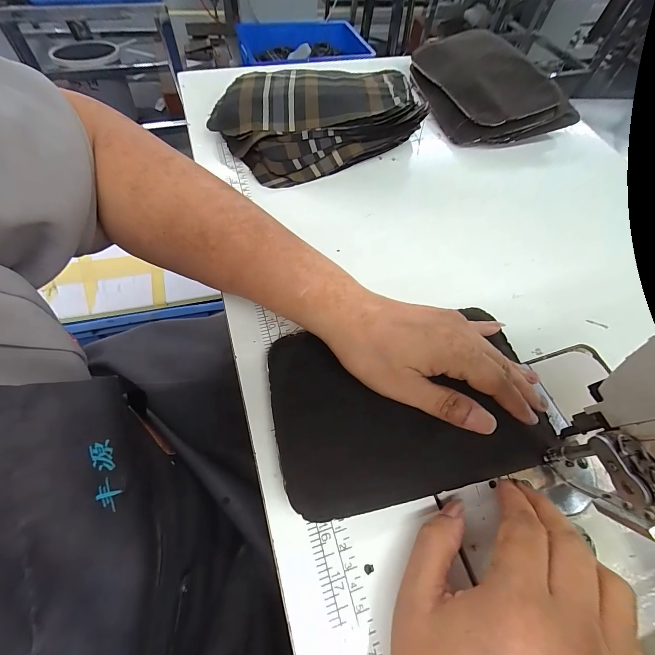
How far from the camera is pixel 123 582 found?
0.171m

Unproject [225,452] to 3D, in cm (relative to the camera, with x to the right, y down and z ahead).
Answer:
(-11.0, 13.5, 34.3)

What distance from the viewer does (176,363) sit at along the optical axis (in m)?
0.338

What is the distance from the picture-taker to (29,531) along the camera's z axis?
0.137 meters

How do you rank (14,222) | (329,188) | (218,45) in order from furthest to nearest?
(218,45) > (329,188) > (14,222)

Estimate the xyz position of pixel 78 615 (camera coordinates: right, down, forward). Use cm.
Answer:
(-11.2, 12.9, 14.3)

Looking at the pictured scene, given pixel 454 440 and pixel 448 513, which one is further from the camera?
pixel 454 440

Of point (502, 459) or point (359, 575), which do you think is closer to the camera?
point (359, 575)

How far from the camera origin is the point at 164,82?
1572 millimetres

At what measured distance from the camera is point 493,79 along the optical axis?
0.417 meters

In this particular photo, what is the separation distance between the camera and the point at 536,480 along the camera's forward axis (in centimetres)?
21.7

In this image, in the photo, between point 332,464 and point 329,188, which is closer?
point 332,464

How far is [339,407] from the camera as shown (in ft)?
0.742

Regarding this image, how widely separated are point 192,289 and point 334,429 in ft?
2.044

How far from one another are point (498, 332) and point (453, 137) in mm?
278

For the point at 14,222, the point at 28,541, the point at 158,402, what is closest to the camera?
the point at 28,541

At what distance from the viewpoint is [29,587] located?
12.9 cm

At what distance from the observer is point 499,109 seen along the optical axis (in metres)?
0.390

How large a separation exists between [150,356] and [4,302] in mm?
200

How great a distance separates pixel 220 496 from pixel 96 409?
169 mm

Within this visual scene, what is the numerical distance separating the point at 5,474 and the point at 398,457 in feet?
0.668

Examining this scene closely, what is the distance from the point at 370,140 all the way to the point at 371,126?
13mm

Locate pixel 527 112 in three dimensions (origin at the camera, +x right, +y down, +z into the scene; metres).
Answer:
(0.244, -0.262, 0.388)
